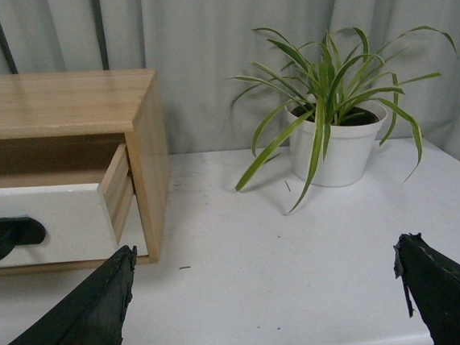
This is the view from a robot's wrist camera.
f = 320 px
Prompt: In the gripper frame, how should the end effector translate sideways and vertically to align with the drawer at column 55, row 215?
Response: left by 15.1 centimetres and down by 9.4 centimetres

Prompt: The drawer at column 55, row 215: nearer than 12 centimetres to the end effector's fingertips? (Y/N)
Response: N

